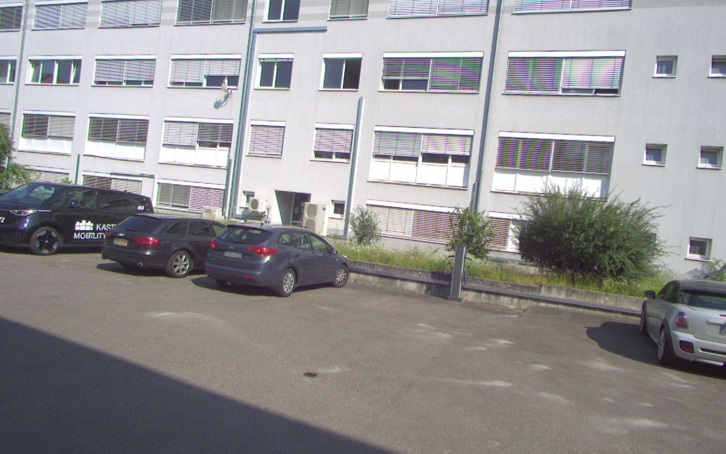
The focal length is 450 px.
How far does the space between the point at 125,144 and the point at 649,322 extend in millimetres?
25197

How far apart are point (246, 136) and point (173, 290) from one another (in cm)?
1412

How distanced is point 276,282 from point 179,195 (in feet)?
52.7

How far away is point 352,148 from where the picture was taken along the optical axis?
19911 mm

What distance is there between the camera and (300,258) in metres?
10.1

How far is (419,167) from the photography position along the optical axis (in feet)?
62.0

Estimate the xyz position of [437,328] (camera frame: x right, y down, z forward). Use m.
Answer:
(1.38, 1.80, 8.17)

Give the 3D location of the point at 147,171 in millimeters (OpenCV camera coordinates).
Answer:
(-11075, -2735, 24037)

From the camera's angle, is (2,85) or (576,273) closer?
(576,273)

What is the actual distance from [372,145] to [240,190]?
6865 mm

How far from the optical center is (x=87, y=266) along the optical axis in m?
11.3

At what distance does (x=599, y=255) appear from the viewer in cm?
1150

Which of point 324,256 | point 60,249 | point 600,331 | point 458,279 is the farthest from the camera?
point 60,249

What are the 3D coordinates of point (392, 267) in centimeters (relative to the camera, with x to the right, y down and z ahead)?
(89, 117, 1324)

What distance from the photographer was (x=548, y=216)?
13.0 m

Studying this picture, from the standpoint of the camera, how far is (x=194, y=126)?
23.2m

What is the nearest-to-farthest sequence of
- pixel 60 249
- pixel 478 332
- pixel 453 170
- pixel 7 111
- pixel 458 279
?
pixel 478 332 < pixel 458 279 < pixel 60 249 < pixel 453 170 < pixel 7 111

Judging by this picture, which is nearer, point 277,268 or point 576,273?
point 277,268

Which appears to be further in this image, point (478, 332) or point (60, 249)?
point (60, 249)

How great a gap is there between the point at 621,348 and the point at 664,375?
1.72 meters

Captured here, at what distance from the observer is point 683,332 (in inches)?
268

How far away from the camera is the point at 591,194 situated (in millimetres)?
13522

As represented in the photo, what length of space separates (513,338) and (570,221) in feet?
19.6
